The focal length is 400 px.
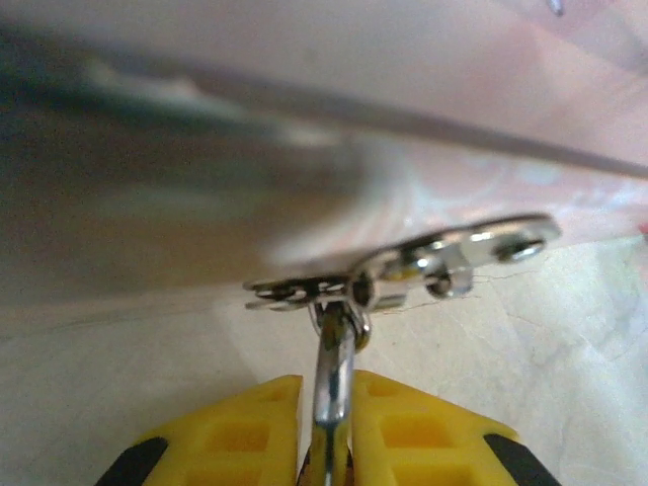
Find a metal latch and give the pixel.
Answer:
(446,253)

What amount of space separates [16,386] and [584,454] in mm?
213

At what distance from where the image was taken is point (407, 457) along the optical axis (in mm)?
59

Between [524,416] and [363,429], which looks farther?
[524,416]

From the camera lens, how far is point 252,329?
102mm

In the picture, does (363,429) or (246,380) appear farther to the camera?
(246,380)

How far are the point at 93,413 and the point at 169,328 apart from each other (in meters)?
0.022

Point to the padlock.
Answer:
(332, 354)

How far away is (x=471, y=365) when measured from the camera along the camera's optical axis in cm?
14.7

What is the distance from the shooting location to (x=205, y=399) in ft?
0.299

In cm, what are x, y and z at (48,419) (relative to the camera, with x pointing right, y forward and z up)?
(-5.1, 7.4, -3.3)

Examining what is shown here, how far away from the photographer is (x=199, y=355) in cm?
9.3

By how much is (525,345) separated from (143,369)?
0.507ft

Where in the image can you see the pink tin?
(304, 61)

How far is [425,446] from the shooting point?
7.2 centimetres

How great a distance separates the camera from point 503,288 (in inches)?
6.77

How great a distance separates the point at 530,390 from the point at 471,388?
0.039 meters

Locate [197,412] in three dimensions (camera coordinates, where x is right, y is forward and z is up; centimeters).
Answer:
(-2.2, 7.2, -3.0)

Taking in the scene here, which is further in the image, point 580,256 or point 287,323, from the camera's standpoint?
point 580,256

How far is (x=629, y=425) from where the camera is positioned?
205mm
